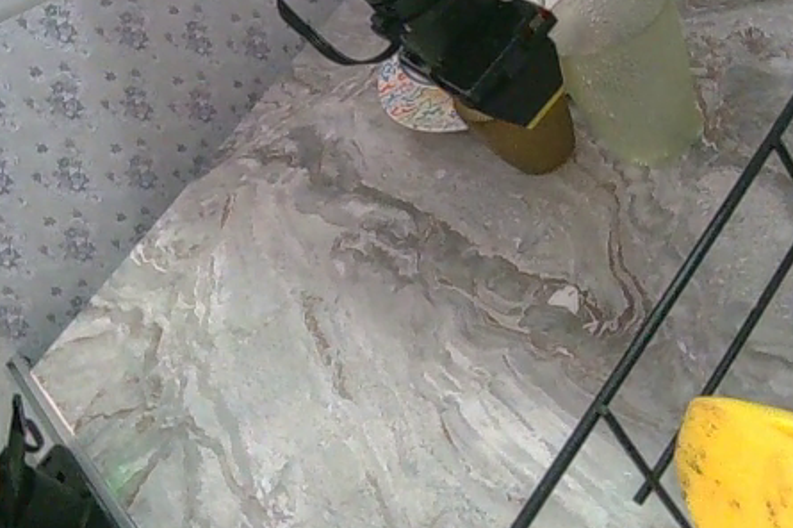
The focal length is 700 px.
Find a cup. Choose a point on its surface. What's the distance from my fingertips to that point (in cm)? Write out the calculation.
Where the fingertips would meet: at (334, 437), depth ≈ 9.3 cm
Cup: at (619, 34), depth ≈ 40.2 cm
Forward = object depth - fingertip depth = 40.2 - 9.3 = 30.9 cm
Right of the fingertips ≈ 16.9 cm
Down from the fingertips ≈ -11.6 cm
Total distance = sqrt(forward^2 + right^2 + down^2) = sqrt(30.9^2 + 16.9^2 + (-11.6)^2) = 37.1 cm
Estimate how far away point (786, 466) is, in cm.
7.3
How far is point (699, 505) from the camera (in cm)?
9.0
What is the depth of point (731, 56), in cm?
49.6
